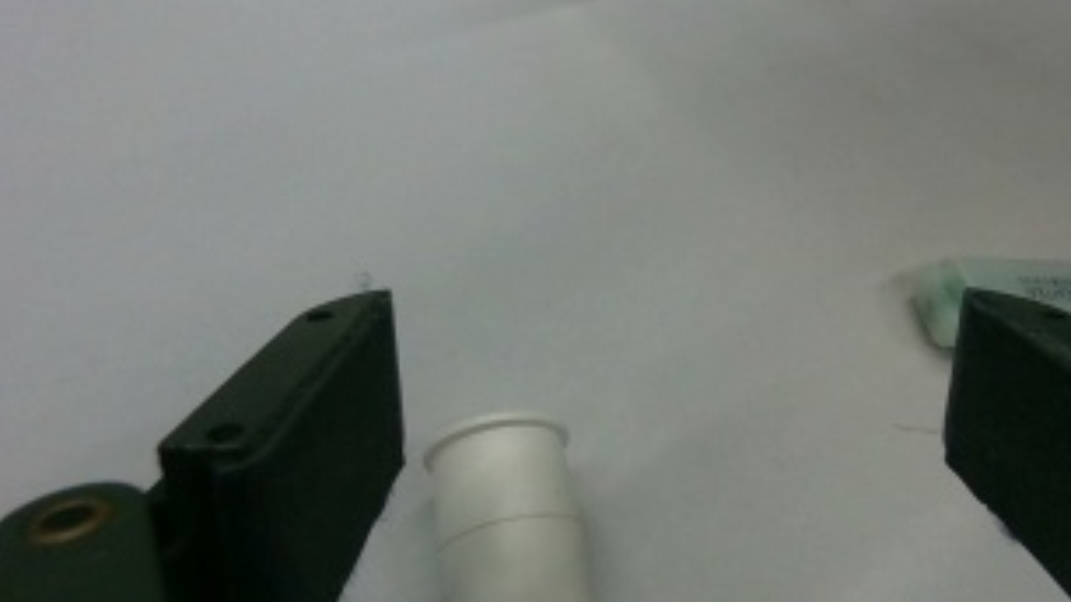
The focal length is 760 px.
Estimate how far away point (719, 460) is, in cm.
15.8
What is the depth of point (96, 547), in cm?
5.7
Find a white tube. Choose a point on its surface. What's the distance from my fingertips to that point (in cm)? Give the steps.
Where the fingertips would meet: pixel (684, 323), depth: about 11.2 cm
White tube: pixel (519, 558), depth: about 12.0 cm
Ahead = object depth - fingertip depth = 12.0 - 11.2 = 0.8 cm
Right of the fingertips: about -2.5 cm
Down from the fingertips: about 3.8 cm
Straight-line distance = sqrt(ahead^2 + right^2 + down^2) = sqrt(0.8^2 + (-2.5)^2 + 3.8^2) = 4.6 cm
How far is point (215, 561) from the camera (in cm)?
6.4
